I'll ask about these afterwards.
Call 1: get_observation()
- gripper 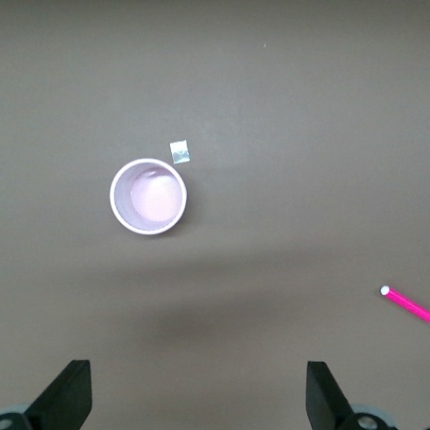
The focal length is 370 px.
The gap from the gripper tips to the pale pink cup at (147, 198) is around 15.4 inches.
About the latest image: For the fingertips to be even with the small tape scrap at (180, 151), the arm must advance 14.9 inches.
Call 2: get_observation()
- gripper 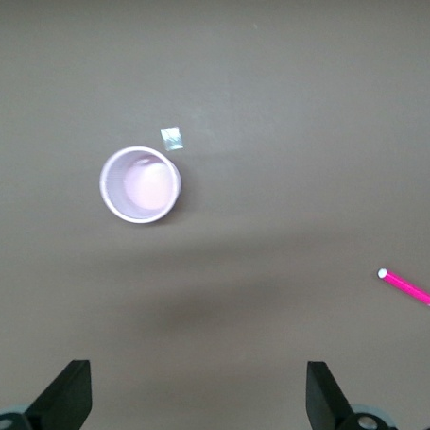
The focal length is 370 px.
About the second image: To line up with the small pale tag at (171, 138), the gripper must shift left.
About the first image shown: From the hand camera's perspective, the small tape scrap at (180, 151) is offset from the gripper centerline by 5.7 inches up.
